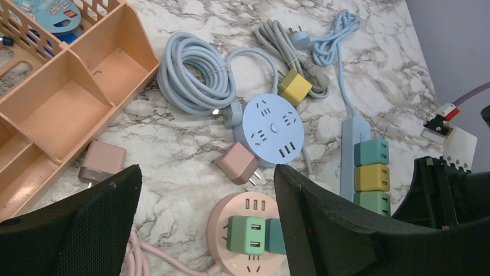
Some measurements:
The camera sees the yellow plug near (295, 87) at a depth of 44 cm.
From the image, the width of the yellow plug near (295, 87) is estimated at 4 cm.
